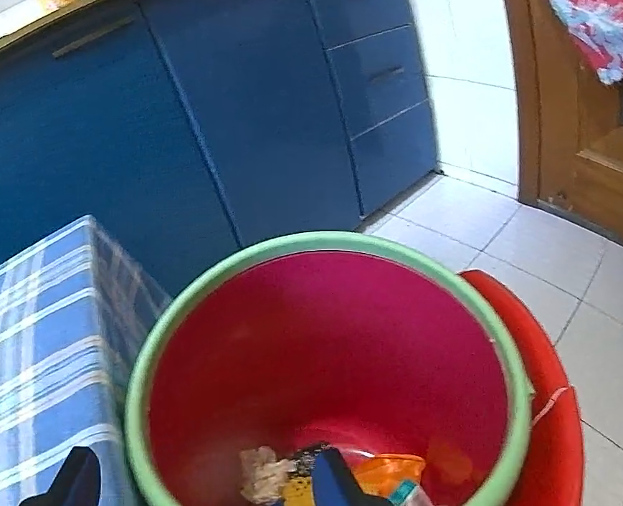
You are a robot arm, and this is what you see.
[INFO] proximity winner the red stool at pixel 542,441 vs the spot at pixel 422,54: the red stool at pixel 542,441
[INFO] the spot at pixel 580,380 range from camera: 29.9 inches
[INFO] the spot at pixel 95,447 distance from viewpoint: 7.8 inches
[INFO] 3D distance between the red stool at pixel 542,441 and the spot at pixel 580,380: 26.7 inches
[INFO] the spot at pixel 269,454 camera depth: 16.5 inches
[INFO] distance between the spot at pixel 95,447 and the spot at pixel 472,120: 51.7 inches
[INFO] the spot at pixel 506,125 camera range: 45.8 inches
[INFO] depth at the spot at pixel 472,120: 48.8 inches
